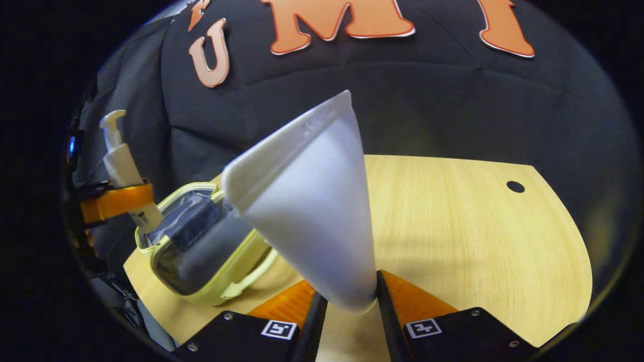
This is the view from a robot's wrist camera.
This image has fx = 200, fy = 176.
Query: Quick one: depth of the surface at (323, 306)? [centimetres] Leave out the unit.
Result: 10.0
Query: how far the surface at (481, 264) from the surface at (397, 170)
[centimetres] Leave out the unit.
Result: 32.4
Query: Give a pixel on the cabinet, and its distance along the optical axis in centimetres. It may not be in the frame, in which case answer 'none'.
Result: none
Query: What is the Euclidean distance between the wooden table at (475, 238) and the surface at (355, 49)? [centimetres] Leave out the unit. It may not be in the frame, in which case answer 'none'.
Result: 49.1
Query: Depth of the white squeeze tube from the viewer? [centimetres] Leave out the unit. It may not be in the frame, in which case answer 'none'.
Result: 6.6
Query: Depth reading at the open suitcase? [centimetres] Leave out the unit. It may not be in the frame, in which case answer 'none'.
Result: 33.2
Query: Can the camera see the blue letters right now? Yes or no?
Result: No
